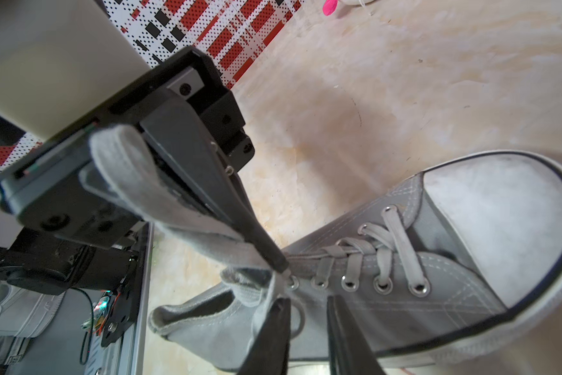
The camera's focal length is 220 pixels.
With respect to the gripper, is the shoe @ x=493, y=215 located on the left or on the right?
right
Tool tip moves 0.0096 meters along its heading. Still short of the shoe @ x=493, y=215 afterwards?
yep
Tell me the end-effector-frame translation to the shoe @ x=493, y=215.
right: 0.085 meters; up: 0.034 meters; forward: 0.022 meters
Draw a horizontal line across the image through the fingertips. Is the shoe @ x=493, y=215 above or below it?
above
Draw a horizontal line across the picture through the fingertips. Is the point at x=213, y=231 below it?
nope
